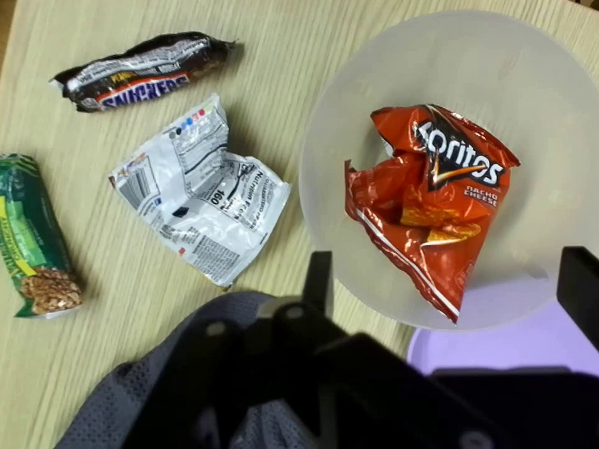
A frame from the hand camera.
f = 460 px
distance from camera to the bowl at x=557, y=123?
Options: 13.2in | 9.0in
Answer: 13.2in
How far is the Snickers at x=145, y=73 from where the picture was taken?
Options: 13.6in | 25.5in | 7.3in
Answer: 13.6in
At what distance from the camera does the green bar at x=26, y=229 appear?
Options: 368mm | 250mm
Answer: 368mm
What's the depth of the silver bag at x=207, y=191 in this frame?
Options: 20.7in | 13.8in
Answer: 13.8in
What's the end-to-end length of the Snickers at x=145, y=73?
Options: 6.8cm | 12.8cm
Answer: 12.8cm
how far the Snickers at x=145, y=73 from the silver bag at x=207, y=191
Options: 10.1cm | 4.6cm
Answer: 10.1cm
